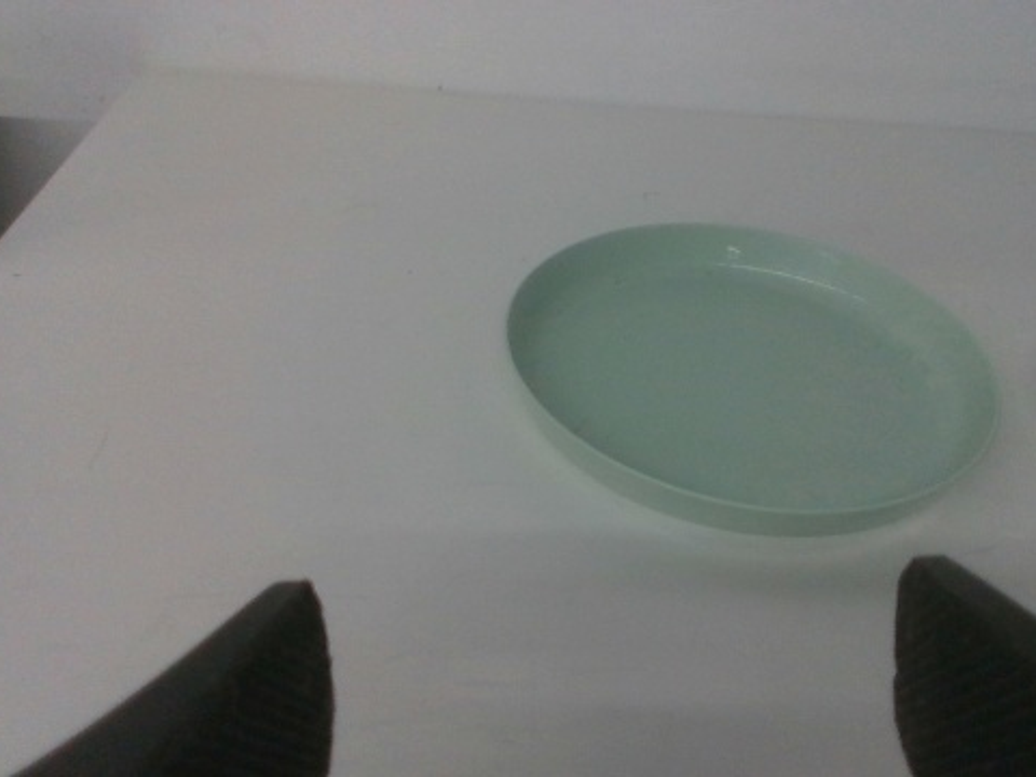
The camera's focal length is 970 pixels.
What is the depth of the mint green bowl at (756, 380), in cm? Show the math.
Real span ≈ 18.2 cm
Edge pixels: (507, 319), (989, 440)
Apparent span = √((989 - 507)² + (440 - 319)²) = 497 px
Distance = focal length · real span / apparent span = 970 · 18.2 / 497 = 35.5 cm
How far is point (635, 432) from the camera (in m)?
0.347
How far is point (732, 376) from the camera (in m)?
0.379
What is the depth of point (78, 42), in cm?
57.8
